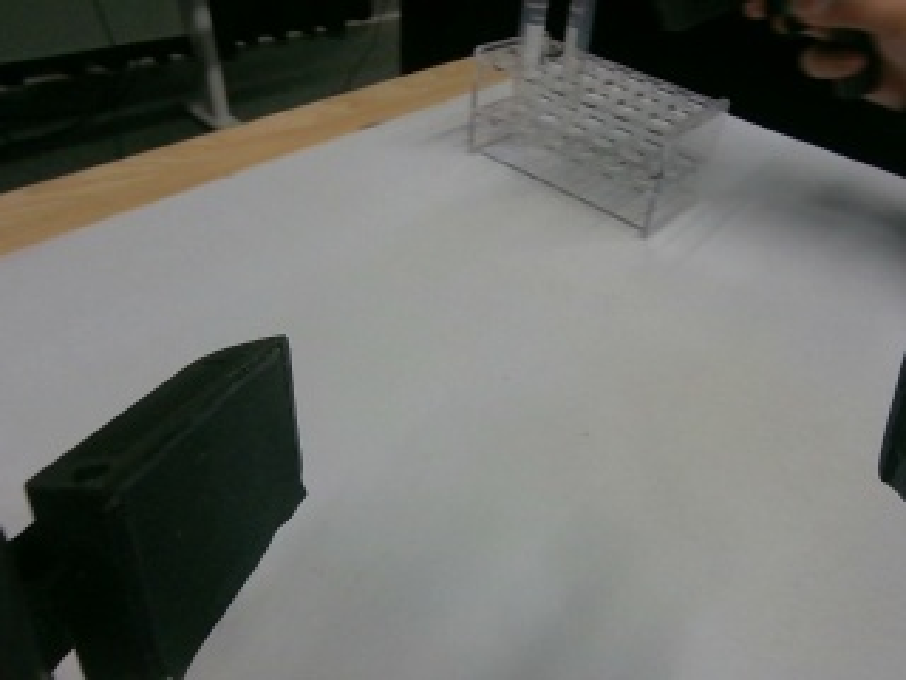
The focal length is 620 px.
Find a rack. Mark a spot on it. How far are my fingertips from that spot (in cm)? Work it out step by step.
Where the fingertips would meet: pixel (584, 381), depth ≈ 11.4 cm
Rack: pixel (598, 128), depth ≈ 39.0 cm
Forward = object depth − fingertip depth = 39.0 − 11.4 = 27.6 cm
Right of the fingertips ≈ 3.3 cm
Down from the fingertips ≈ -14.2 cm
Distance = √(forward² + right² + down²) = √(27.6² + 3.3² + (-14.2)²) = 31.2 cm
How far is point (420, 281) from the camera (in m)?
0.336
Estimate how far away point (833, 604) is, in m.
0.227
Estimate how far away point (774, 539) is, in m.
0.244
